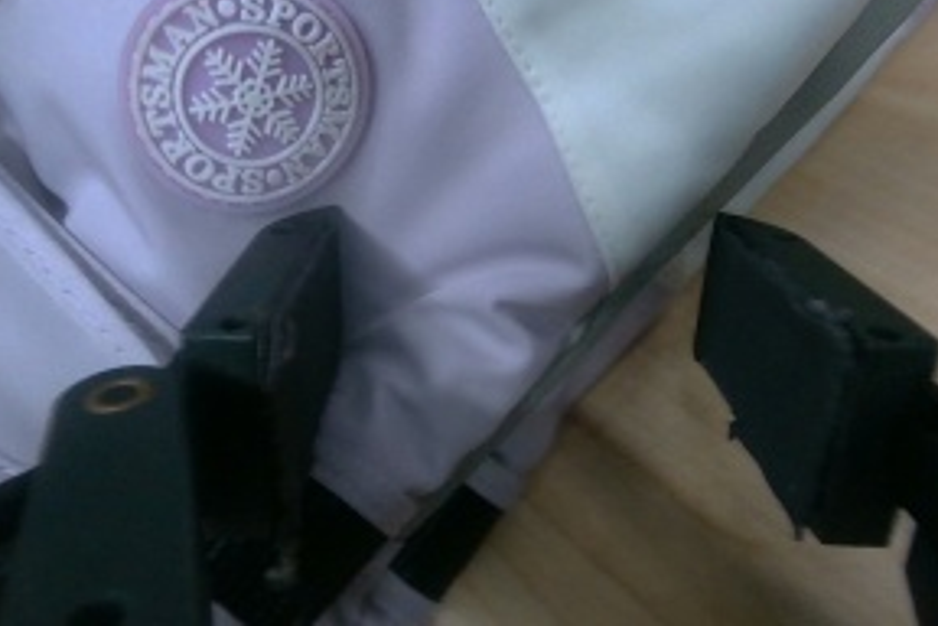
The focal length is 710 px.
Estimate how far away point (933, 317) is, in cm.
11.3
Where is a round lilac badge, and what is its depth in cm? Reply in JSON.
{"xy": [249, 83], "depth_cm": 8.5}
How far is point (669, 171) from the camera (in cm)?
8.9
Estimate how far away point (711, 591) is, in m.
0.104
